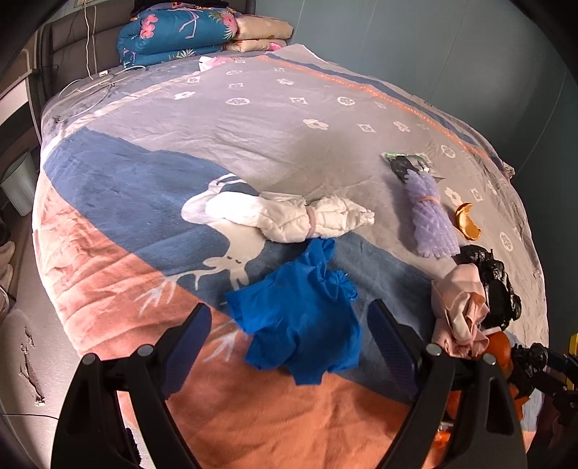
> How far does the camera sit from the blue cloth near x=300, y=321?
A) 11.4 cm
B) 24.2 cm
A)
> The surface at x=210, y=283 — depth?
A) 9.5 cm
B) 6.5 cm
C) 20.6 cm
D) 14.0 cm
D)
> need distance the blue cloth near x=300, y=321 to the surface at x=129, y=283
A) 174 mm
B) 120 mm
B)
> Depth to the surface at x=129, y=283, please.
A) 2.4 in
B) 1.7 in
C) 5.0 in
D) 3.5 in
C)
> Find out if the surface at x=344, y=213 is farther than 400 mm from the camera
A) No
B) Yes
A)
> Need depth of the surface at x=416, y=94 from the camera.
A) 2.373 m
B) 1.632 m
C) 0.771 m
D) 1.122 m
D)
